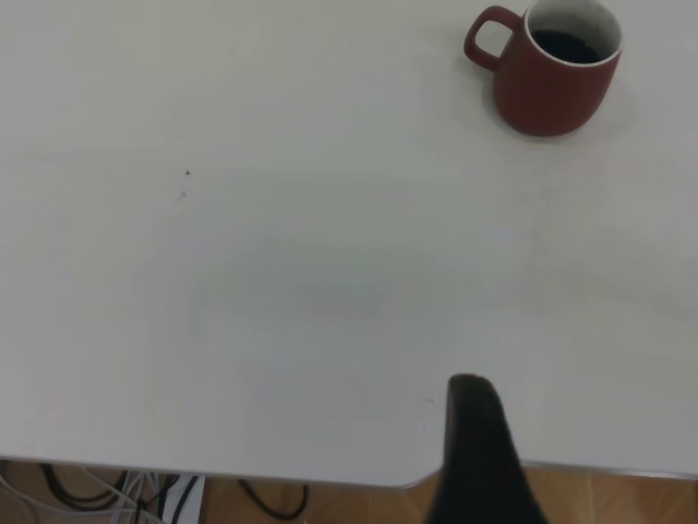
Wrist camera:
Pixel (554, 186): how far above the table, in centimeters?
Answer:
0.0
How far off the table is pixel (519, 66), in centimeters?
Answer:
5.9
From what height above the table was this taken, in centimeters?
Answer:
46.9
